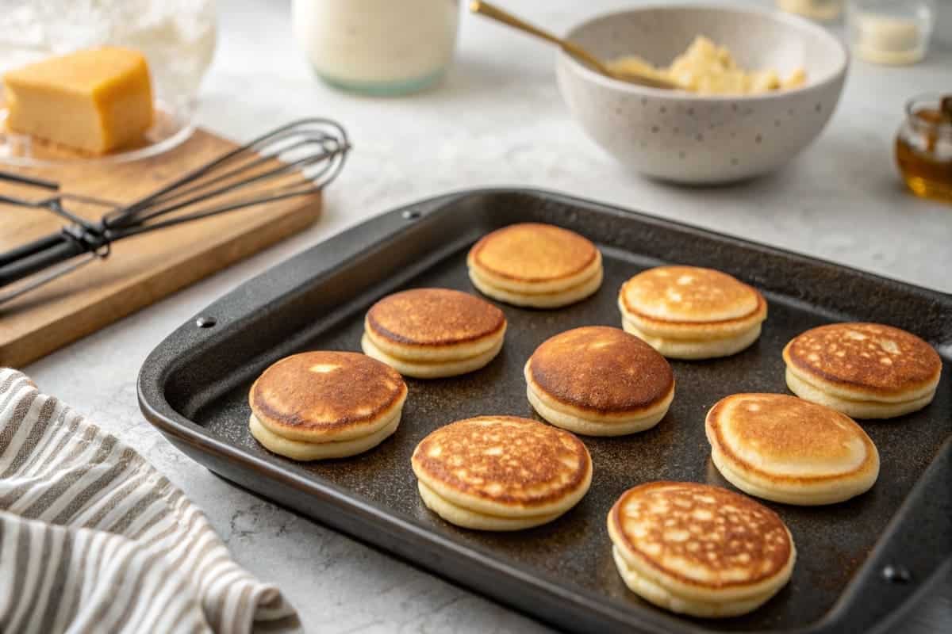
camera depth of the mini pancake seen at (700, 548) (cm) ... 57.3
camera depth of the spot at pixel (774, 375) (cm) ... 71.2
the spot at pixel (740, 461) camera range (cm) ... 62.9
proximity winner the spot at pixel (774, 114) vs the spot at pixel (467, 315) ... spot at pixel (467, 315)
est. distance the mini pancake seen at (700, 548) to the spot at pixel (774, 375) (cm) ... 15.8
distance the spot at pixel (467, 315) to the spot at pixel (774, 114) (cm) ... 21.5
